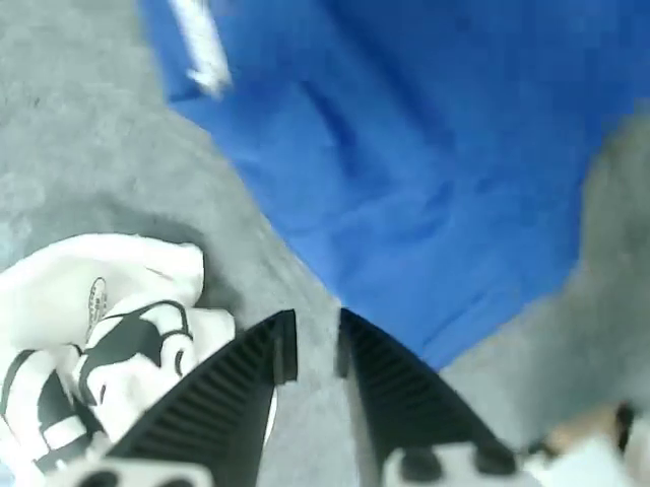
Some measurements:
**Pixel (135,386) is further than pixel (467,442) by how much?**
4.1 in.

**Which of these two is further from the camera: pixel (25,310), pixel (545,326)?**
Pixel (545,326).

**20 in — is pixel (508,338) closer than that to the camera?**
Yes.

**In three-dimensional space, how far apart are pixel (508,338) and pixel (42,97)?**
10.3 in.

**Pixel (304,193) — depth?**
8.8 in.

